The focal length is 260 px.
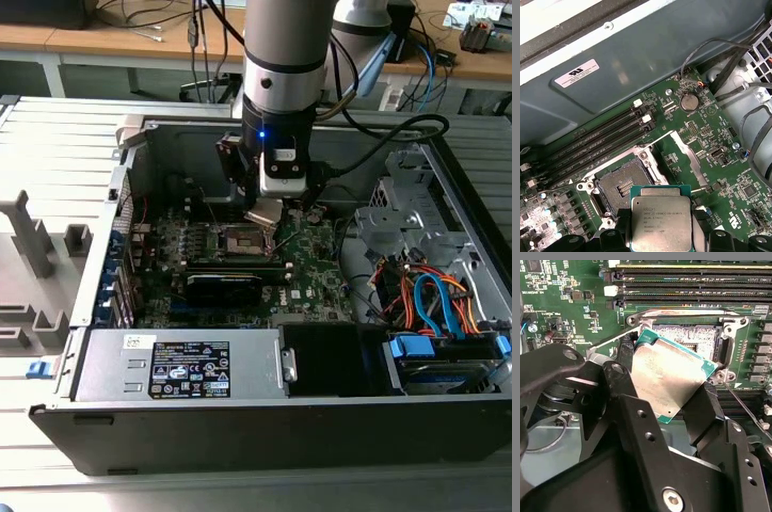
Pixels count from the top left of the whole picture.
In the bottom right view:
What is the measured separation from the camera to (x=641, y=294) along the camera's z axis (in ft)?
0.679

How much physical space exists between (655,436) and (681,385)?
0.226 feet

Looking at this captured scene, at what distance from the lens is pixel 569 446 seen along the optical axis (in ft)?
0.875

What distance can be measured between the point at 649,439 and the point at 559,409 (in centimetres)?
4.9

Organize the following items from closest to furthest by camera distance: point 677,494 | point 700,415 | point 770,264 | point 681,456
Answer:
point 677,494, point 681,456, point 700,415, point 770,264

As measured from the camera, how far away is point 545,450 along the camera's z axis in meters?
0.261

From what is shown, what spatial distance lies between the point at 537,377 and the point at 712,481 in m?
0.068

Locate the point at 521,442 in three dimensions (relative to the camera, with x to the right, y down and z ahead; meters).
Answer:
(-0.031, 0.014, 0.064)

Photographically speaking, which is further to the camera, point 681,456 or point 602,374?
point 602,374

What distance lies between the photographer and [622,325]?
8.91 inches

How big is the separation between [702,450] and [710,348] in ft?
0.434

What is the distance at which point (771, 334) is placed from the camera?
0.724 ft

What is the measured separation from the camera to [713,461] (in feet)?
0.353

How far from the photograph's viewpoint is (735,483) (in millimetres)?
82

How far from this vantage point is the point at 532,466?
246 mm

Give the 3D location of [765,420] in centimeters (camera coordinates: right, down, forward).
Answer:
(12.2, 3.5, 26.6)

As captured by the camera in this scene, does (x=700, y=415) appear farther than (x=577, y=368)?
Yes

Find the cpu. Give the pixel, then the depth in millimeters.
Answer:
(667, 377), 144 millimeters
